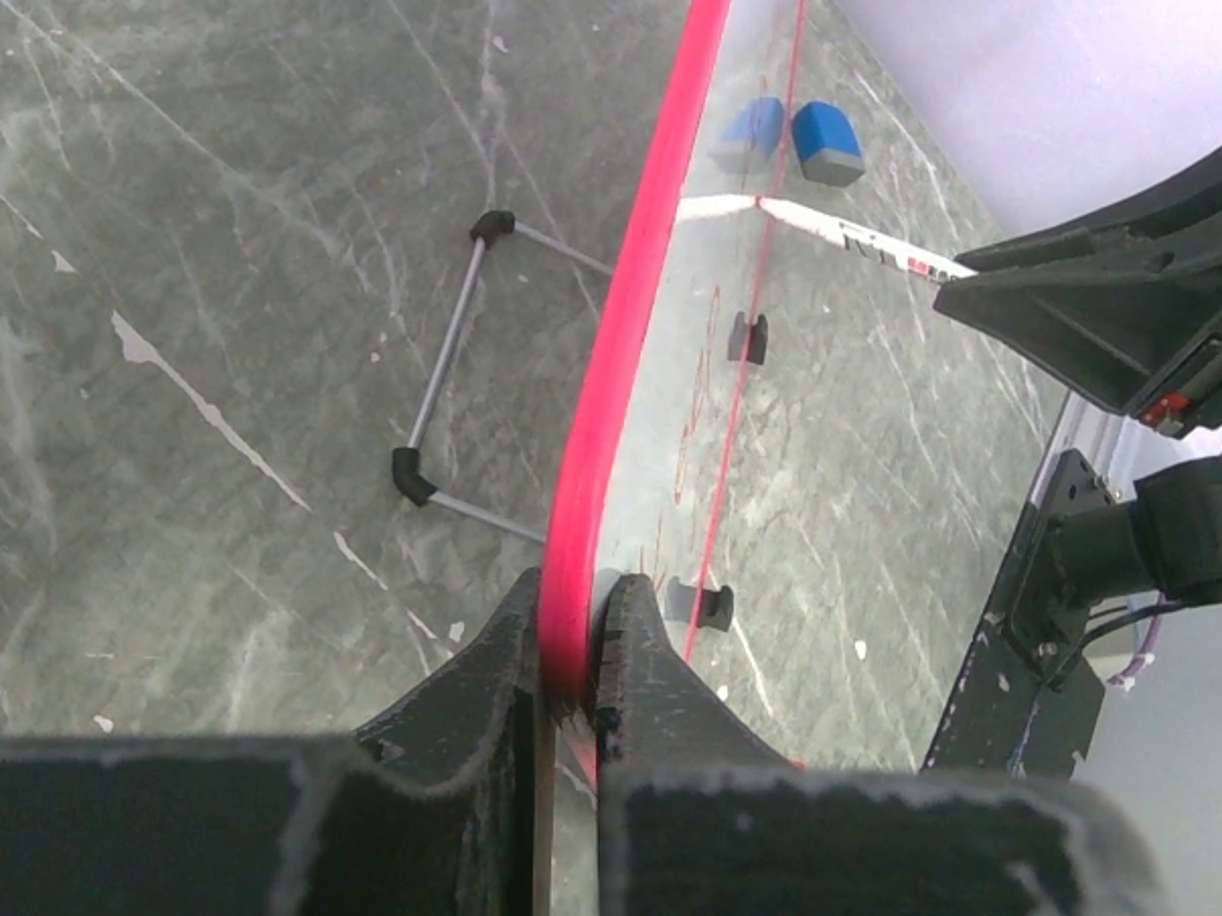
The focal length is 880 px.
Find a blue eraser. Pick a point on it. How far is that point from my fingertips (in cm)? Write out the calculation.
Where the fingertips would meet: at (585, 589), depth ≈ 14.9 cm
Blue eraser: at (823, 136), depth ≈ 57.7 cm
Ahead = object depth − fingertip depth = 57.7 − 14.9 = 42.8 cm
Right of the fingertips ≈ 14.0 cm
Down from the fingertips ≈ -24.9 cm
Total distance = √(ahead² + right² + down²) = √(42.8² + 14.0² + (-24.9)²) = 51.5 cm
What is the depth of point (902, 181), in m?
0.66
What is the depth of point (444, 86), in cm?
42.9
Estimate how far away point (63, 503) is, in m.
0.29
